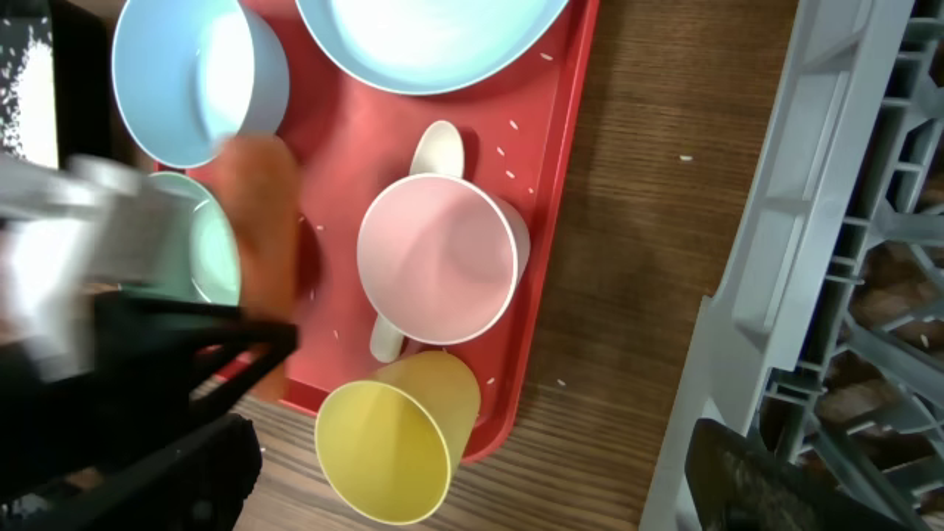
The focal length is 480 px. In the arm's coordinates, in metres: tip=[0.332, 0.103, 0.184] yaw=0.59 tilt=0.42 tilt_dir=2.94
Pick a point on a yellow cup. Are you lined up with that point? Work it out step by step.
Yellow cup: at (394, 422)
Going straight down, the gripper lands at: (569, 283)
Offset right in the image ≈ -0.101 m
Offset up in the image ≈ -0.089 m
Image right, in the arm's axes = (cos(yaw), sin(yaw)) = (cos(0.59), sin(0.59)) = (0.831, 0.556)
Image up, in the arm's axes = (-sin(yaw), cos(yaw)) = (-0.556, 0.831)
Move = offset right × image right + offset up × image up = -0.101 × (0.831, 0.556) + (-0.089) × (-0.556, 0.831) = (-0.034, -0.130) m
Goal = tip + move = (0.332, 0.103) + (-0.034, -0.130) = (0.298, -0.027) m
Length of the move = √((-0.034)² + (-0.130)²) = 0.134 m
Lined up (within 0.02 m)? 0.134 ≥ 0.02, so no
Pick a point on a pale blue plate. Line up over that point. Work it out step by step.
Pale blue plate: at (421, 46)
Going straight down, the gripper lands at: (569, 283)
Offset right in the image ≈ -0.089 m
Offset up in the image ≈ 0.138 m
Image right, in the arm's axes = (cos(yaw), sin(yaw)) = (cos(0.59), sin(0.59)) = (0.831, 0.556)
Image up, in the arm's axes = (-sin(yaw), cos(yaw)) = (-0.556, 0.831)
Move = offset right × image right + offset up × image up = -0.089 × (0.831, 0.556) + 0.138 × (-0.556, 0.831) = (-0.151, 0.065) m
Goal = tip + move = (0.332, 0.103) + (-0.151, 0.065) = (0.181, 0.168) m
Length of the move = √((-0.151)² + 0.065²) = 0.164 m
Lined up already (within 0.02 m)? 0.164 ≥ 0.02, so no
